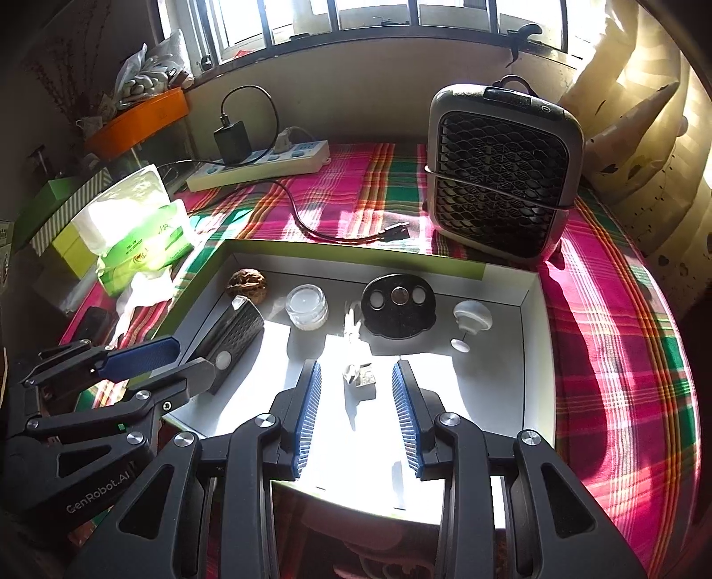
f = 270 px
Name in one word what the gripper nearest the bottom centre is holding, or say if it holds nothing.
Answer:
Nothing
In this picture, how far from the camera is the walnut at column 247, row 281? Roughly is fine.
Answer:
about 19 centimetres
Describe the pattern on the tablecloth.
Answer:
It has a plaid pattern of crossing coloured stripes.
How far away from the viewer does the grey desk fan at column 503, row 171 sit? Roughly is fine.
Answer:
about 15 centimetres
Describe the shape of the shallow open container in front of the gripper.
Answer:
It is rectangular.
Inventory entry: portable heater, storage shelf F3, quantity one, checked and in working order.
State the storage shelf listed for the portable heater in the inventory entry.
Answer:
The portable heater is listed on storage shelf F3.
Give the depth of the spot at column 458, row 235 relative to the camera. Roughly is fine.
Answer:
about 20 centimetres
